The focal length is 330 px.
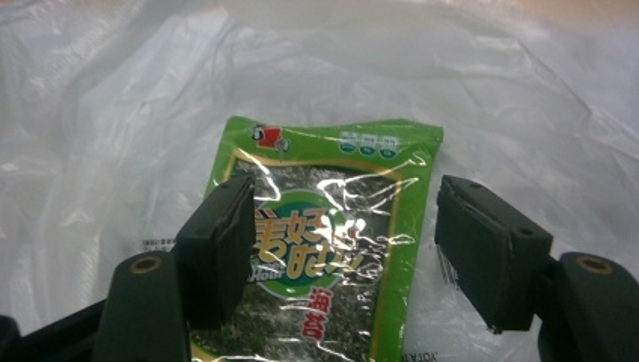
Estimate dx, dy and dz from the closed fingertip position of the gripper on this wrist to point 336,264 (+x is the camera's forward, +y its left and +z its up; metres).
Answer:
(0.032, 0.001, -0.031)

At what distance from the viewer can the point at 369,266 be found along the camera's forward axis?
0.141 meters

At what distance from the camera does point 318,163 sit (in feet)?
0.530

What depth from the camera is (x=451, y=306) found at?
139 mm

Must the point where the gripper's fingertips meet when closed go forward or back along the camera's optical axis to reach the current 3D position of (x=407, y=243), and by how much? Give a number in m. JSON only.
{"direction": "forward", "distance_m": 0.029}

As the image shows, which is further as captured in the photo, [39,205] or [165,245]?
[39,205]

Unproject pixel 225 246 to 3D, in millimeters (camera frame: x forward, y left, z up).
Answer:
(73, 21, -15)

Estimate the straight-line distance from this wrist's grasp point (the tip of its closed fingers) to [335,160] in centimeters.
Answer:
5.1

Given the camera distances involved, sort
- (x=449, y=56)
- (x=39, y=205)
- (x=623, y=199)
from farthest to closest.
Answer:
(x=39, y=205) > (x=449, y=56) > (x=623, y=199)

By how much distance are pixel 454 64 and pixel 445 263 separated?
4.00 inches

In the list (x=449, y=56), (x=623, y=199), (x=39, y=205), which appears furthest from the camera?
(x=39, y=205)

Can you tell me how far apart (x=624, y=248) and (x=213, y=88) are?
22.3 cm

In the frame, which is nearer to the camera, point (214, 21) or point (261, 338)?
point (261, 338)

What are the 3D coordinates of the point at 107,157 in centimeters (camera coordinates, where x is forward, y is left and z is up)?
(20.5, 13.3, 1.4)

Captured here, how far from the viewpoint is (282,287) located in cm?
14.5

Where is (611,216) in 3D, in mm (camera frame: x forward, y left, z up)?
(134, -120, -15)

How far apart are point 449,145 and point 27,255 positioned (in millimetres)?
257

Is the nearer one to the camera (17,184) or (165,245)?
(165,245)

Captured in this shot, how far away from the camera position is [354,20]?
0.661ft

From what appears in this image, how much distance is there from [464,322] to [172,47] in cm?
23.4

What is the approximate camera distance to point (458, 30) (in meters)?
0.176

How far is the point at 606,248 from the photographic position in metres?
0.133

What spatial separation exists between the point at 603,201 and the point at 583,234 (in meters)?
0.016

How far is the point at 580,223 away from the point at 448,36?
112 millimetres

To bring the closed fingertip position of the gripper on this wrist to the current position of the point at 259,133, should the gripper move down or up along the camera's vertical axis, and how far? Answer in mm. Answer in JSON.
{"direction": "up", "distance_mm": 31}

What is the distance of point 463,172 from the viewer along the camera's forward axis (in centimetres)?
16.0

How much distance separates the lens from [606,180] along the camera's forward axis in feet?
0.440
